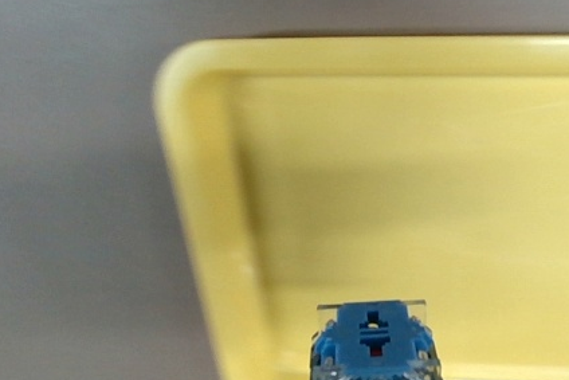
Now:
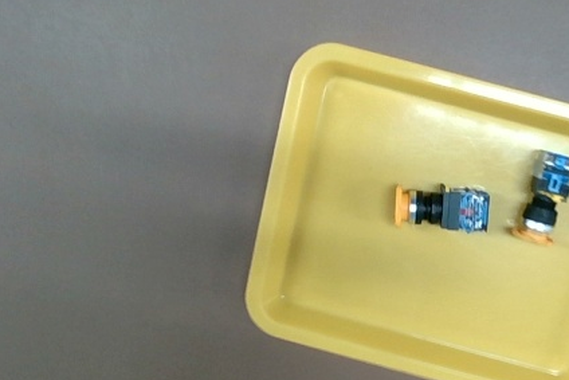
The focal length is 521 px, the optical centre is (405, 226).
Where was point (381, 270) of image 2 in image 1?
hidden
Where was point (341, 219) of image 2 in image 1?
[319, 265]
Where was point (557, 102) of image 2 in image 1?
out of view
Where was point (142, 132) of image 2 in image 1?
[28, 213]
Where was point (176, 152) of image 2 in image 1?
[80, 228]
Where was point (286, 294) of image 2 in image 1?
[284, 360]
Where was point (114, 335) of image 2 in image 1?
out of view
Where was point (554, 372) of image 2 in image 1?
out of view
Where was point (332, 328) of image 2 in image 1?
out of view
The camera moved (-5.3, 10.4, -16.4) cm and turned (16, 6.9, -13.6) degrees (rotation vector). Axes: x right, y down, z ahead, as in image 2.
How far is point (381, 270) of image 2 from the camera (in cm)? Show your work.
In image 1: hidden, so can't triangulate
Estimated depth ≈ 48.4 cm
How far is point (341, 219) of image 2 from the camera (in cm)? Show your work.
In image 1: (319, 265)
Lens distortion: small
With the camera's turn undone = (319, 265) rotated by (-16, -6.9, 13.6) degrees = (220, 389)
Disparity in y = 389 − 219 = 170 px
Pixels from centre = 389 − 226 = 163 px
Depth = (focal length × move down − pixels from centre × move ahead) / disparity = (521 × 10.4 − 163 × (-16.4)) / 170 = (5418.4 − (-2673.2)) / 170 = 8091.6 / 170 = 47.6 cm
